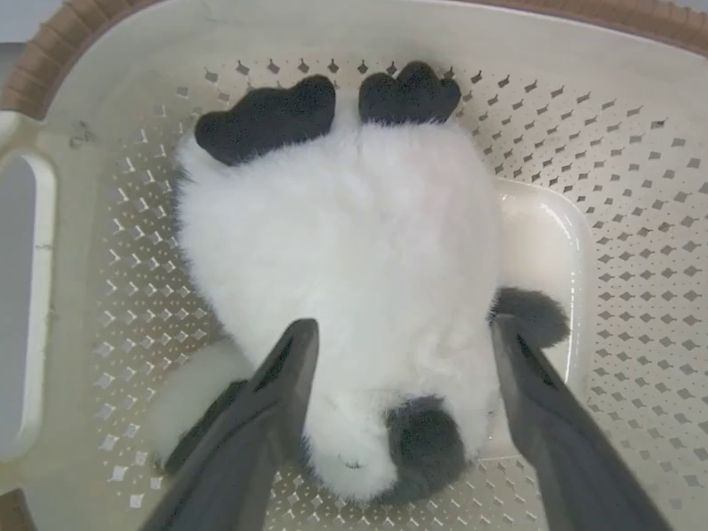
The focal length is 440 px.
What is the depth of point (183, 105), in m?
0.18
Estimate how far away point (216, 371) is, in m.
0.22
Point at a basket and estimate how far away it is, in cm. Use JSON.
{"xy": [648, 125], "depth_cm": 21.3}
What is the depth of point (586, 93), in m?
0.20
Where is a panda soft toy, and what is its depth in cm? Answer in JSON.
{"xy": [338, 201], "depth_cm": 16.4}
